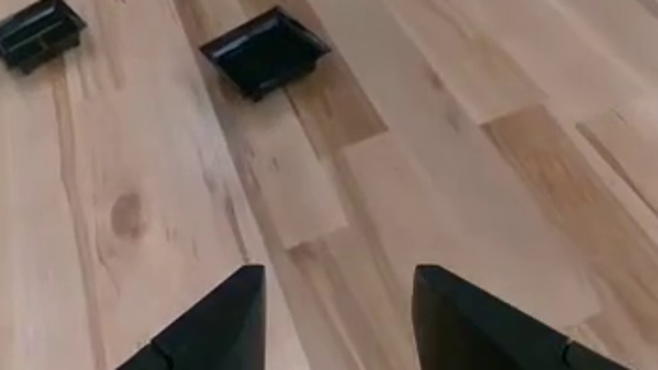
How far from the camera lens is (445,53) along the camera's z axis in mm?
375

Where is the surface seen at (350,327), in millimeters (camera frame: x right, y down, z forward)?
(9, 65, 275)

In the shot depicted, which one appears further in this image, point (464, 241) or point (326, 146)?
point (326, 146)

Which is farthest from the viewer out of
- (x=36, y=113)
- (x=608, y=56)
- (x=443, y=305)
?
(x=36, y=113)

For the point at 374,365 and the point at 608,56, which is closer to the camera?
the point at 374,365

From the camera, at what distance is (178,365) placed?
2.63 inches

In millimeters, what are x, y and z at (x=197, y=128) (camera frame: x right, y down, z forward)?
(-80, -35, 363)

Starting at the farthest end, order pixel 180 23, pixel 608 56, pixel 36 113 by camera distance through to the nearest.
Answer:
1. pixel 180 23
2. pixel 36 113
3. pixel 608 56

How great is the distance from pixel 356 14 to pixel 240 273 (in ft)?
1.104

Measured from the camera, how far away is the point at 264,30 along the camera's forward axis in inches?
15.35

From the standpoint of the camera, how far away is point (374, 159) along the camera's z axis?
33.2 cm

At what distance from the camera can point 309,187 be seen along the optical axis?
325 millimetres

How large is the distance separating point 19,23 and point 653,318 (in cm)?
43.5

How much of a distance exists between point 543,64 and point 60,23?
32.8 cm

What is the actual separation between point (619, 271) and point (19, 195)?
32.2cm

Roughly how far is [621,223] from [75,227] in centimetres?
28.0

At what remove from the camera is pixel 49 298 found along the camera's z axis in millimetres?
303

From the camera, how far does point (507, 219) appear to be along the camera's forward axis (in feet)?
0.982

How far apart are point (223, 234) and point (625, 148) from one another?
210mm

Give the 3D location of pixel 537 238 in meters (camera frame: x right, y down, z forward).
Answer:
(0.097, 0.025, 0.291)

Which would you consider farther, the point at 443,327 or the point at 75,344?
the point at 75,344

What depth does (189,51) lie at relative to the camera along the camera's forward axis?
407 mm

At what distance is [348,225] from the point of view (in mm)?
308
